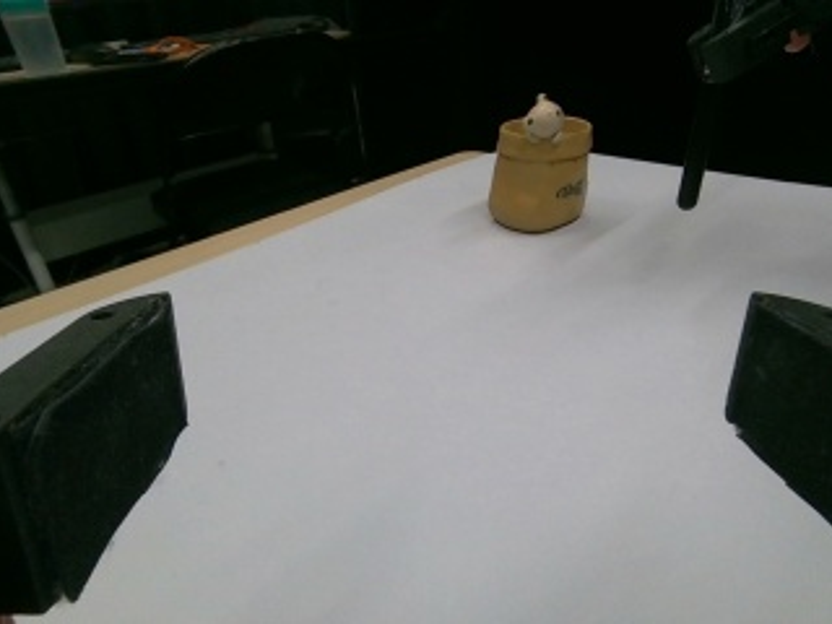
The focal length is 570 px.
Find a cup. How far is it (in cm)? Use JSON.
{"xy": [539, 170], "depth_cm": 44.2}
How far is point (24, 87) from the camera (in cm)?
103.7
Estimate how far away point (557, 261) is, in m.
0.422
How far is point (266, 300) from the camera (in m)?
0.401
